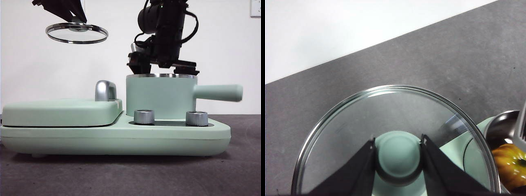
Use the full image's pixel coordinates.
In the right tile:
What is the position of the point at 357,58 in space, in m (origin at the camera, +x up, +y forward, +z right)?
(0.118, 0.553, -0.123)

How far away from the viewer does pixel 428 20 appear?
0.64m

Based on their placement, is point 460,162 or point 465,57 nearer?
point 460,162

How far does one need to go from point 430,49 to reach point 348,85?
0.923ft

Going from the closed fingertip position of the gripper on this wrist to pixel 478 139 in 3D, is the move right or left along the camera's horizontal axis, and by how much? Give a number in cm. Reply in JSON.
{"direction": "right", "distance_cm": 6.7}

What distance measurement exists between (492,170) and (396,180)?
3.46 inches

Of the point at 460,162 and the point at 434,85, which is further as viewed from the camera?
the point at 434,85

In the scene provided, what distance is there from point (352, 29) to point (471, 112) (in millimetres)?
384

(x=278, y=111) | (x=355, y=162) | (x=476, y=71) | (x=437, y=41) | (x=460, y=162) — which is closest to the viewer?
(x=355, y=162)

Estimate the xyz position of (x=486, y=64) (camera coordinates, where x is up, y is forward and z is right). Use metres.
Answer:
(0.102, 0.570, 0.271)

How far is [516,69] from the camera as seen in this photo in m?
0.57

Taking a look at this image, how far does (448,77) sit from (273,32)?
1.447 feet

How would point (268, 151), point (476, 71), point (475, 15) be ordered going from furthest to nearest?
point (475, 15) > point (476, 71) > point (268, 151)

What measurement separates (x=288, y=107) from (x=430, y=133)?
34.6cm

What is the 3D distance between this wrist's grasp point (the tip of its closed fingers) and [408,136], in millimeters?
16

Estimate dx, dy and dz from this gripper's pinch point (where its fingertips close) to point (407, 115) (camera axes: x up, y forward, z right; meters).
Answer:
(-0.012, 0.323, 0.021)

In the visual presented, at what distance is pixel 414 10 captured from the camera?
1.869ft

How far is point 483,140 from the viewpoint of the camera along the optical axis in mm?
156

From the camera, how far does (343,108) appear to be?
0.534ft

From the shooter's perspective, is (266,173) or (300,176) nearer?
(300,176)

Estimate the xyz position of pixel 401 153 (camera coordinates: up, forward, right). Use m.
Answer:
(-0.031, 0.104, 0.002)

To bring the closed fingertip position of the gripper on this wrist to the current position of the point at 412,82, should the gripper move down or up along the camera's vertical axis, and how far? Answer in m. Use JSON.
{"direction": "up", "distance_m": 0.073}

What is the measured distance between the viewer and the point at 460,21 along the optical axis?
67.5 cm

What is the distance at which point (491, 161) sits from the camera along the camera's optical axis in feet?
0.48

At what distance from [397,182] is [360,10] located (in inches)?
18.36

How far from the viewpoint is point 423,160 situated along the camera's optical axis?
0.11 m

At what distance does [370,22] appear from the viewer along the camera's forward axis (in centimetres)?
51.3
